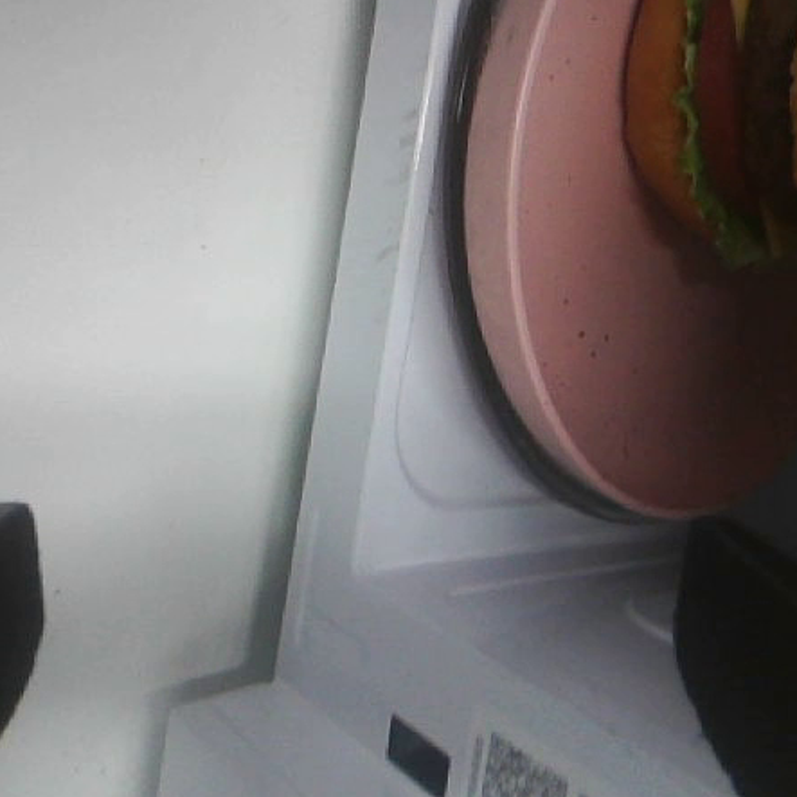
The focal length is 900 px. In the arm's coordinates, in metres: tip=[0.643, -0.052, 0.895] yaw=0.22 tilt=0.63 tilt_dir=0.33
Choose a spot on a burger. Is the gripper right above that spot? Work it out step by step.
Burger: at (788, 60)
Going straight down, the gripper lands at: (25, 327)
Offset right in the picture ≈ 0.186 m
Offset up in the picture ≈ 0.068 m
Picture right, in the arm's axes = (cos(yaw), sin(yaw)) = (cos(0.22), sin(0.22)) = (0.976, 0.218)
Picture up, in the arm's axes = (-sin(yaw), cos(yaw)) = (-0.218, 0.976)
Move = offset right × picture right + offset up × picture up = 0.186 × (0.976, 0.218) + 0.068 × (-0.218, 0.976) = (0.167, 0.107) m
New position = tip + move = (0.643, -0.052) + (0.167, 0.107) = (0.810, 0.055) m
Length of the move = √(0.167² + 0.107²) = 0.198 m
Lined up (within 0.02 m)? 0.198 ≥ 0.02, so no
